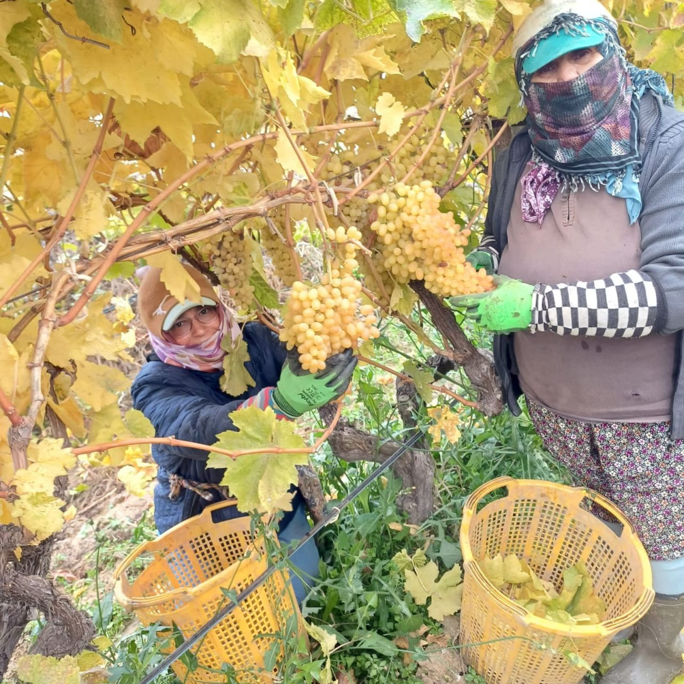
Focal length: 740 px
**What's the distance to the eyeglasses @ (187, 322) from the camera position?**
2.04 m

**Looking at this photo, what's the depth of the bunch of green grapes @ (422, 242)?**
1.45 m

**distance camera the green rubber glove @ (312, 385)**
1.50 m

